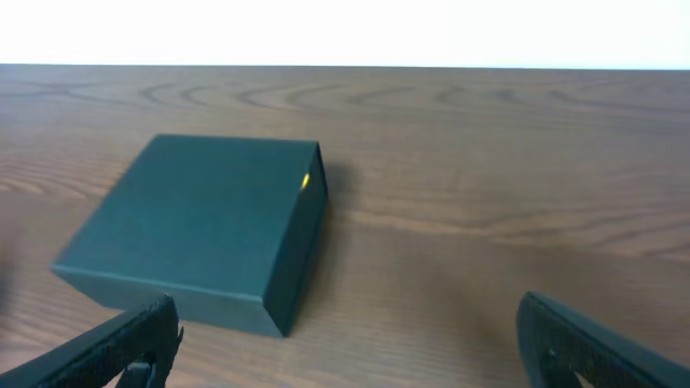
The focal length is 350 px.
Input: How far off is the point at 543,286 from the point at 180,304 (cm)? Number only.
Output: 33
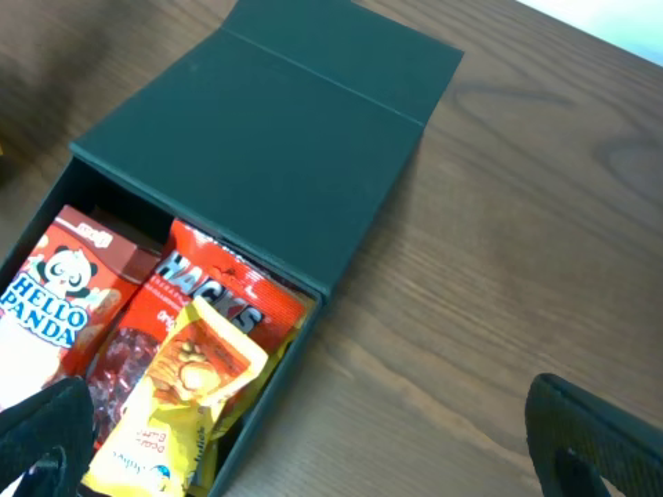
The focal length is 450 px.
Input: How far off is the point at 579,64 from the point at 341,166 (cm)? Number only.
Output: 23
